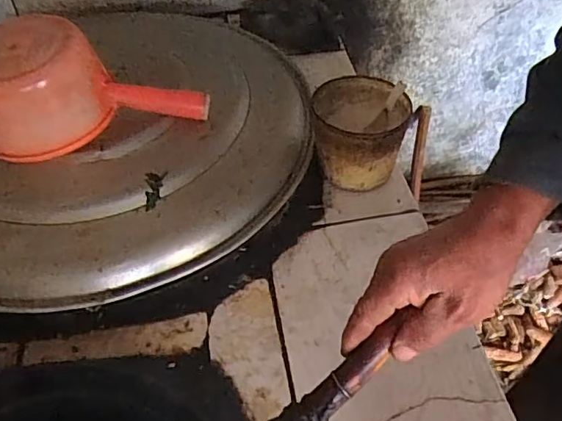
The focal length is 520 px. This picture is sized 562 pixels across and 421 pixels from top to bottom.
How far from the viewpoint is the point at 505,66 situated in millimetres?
1330

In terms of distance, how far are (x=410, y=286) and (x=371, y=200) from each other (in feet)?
1.029

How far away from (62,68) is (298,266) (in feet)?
1.148

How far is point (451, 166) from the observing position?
1.561 metres

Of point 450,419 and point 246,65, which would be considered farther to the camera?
point 246,65

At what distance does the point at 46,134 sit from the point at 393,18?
852mm

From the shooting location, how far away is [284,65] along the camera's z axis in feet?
2.815

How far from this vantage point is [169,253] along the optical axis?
1.890ft

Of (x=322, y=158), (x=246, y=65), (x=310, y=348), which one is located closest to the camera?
(x=310, y=348)

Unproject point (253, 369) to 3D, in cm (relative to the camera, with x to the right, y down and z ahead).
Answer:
(-2.8, 16.0, 52.5)

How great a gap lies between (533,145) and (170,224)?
0.381 meters

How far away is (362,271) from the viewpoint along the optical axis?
60.3cm

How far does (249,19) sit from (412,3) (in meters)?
0.410

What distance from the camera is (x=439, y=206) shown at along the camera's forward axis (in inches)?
59.06

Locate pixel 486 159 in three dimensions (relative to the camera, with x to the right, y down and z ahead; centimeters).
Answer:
(62.7, -15.5, 155.7)

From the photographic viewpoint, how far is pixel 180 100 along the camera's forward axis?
2.154 ft

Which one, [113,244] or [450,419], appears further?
[113,244]

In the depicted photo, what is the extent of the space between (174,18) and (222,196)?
20.15 inches

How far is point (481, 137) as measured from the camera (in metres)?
1.496

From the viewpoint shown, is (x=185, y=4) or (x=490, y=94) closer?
(x=185, y=4)

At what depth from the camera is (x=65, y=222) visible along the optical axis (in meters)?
0.585

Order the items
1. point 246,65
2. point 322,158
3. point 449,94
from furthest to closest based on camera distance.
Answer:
1. point 449,94
2. point 246,65
3. point 322,158

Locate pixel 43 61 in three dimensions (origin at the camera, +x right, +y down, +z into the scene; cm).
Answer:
(-27.4, -17.3, 59.7)
